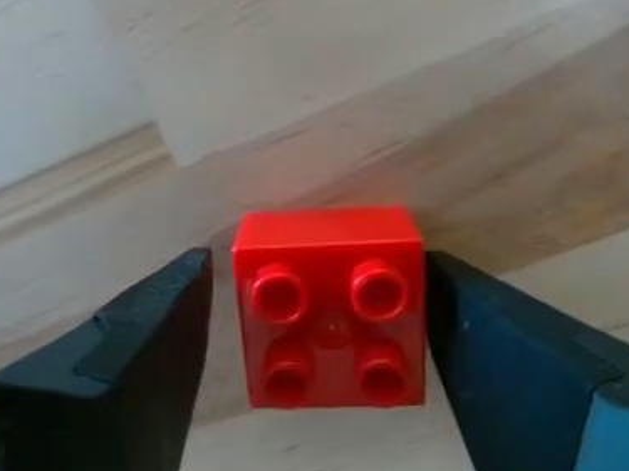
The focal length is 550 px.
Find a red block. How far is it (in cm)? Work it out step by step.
Pixel: (331, 280)
Edges: (327, 210), (331, 407)
Apparent size = sqrt((331 - 327)**2 + (407 - 210)**2) = 197 px
Actual size ~ 3.4 cm
Depth = focal length * actual size / apparent size = 550 * 3.4 / 197 = 9.5 cm
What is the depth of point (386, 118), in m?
0.099
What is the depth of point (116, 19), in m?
0.098
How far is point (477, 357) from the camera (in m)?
0.085
